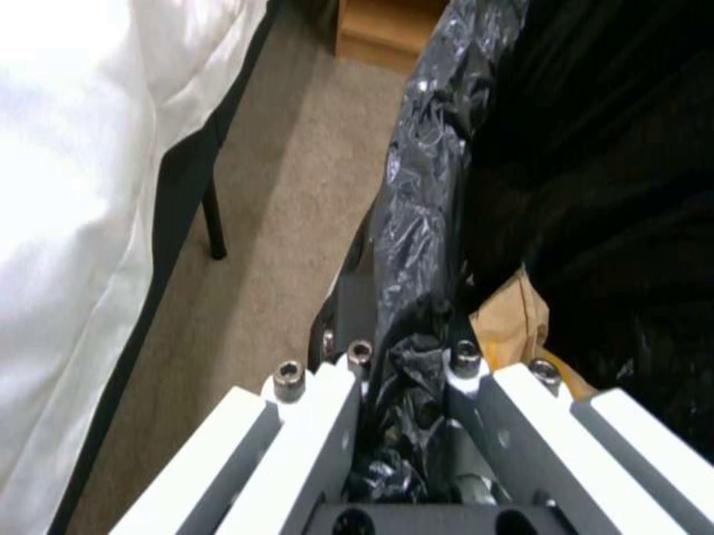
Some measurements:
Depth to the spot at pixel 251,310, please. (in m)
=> 0.619 m.
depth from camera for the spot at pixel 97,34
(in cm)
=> 16.4 cm.
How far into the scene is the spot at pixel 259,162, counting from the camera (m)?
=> 0.782 m.
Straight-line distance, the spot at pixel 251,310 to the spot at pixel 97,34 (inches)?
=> 18.9 in.
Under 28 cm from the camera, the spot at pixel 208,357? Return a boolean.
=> False
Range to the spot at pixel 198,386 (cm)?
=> 54.5 cm.
